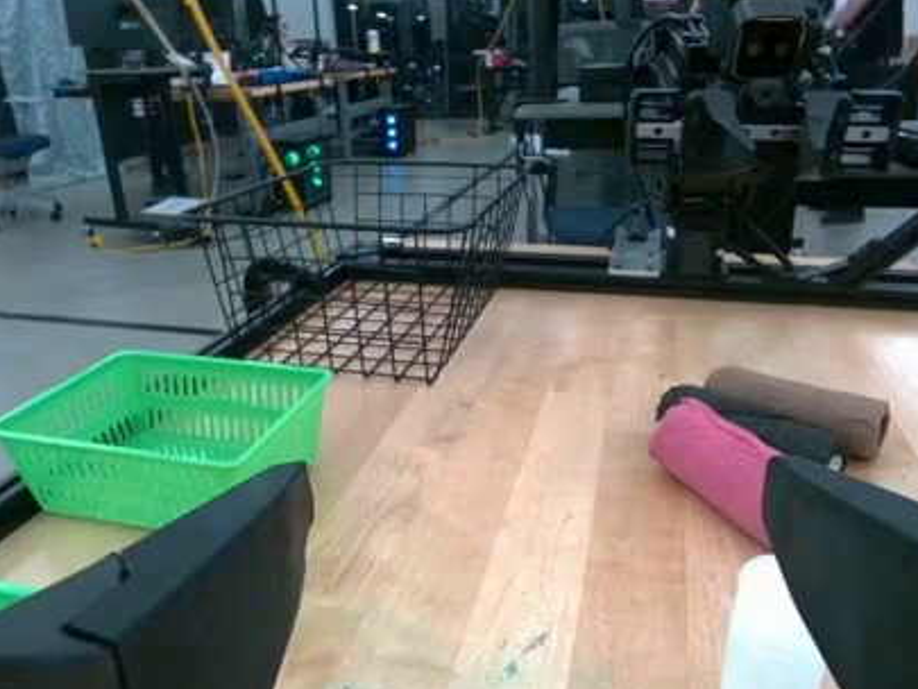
So, is the black knitted roll seen at column 796, row 438 currently left of my fingers? Answer in JSON. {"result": false}
To reach the white bottle seen at column 771, row 683, which is stationary, would the black knitted roll seen at column 796, row 438 move closer to the camera or farther from the camera? Answer in JSON. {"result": "closer"}
To reach the black knitted roll seen at column 796, row 438, which vertical direction in the picture must the white bottle seen at column 771, row 683 travel? Answer in JSON. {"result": "up"}
